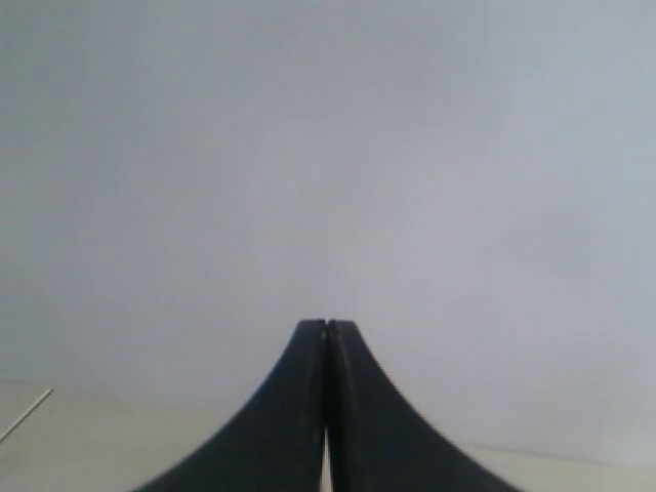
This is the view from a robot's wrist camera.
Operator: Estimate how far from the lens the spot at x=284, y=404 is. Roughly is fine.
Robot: Maybe 8 cm.
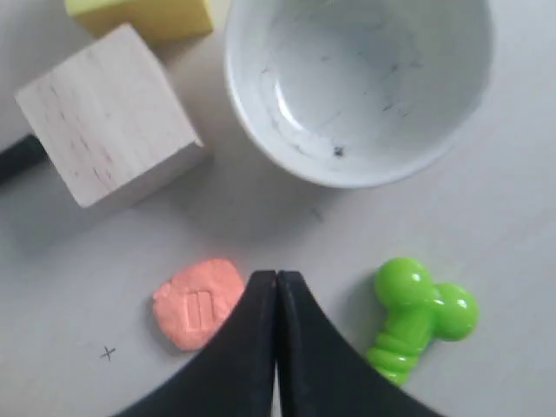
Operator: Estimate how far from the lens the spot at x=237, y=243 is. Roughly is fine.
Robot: Maybe 26 cm.
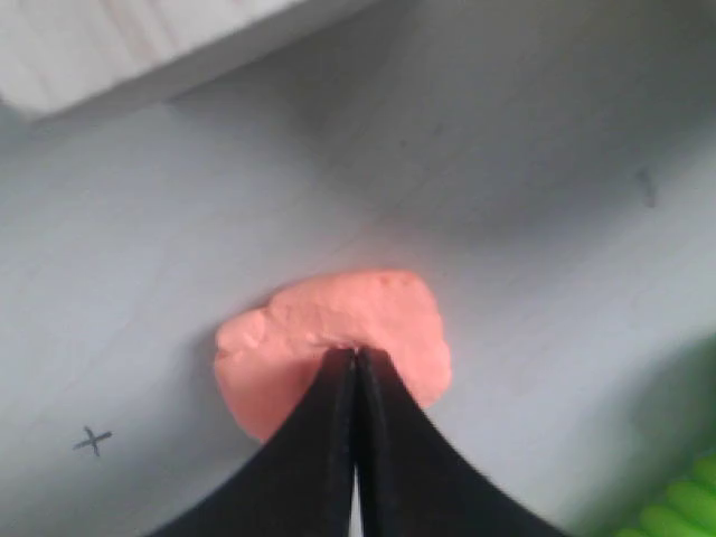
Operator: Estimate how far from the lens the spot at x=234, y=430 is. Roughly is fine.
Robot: Maybe 15 cm.
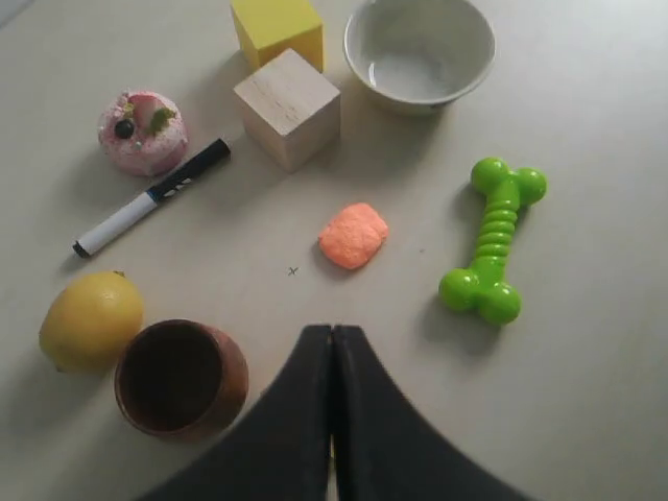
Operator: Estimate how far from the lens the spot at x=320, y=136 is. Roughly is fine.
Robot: Maybe 43 cm.
